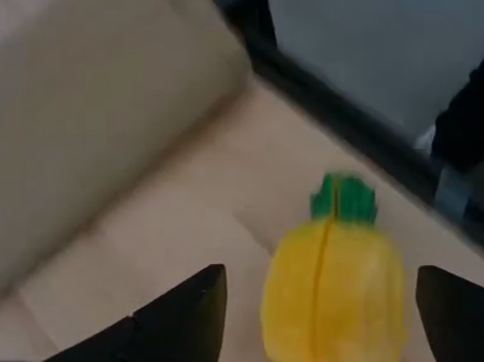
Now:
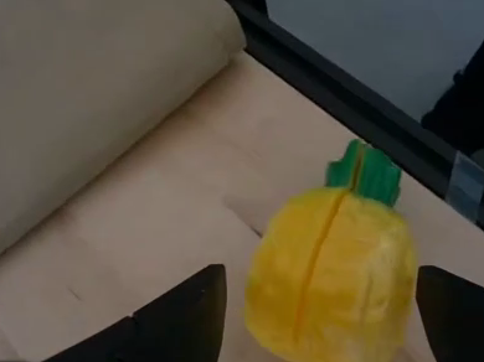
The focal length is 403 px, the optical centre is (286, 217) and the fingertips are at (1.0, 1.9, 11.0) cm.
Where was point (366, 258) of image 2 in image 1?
[360, 277]
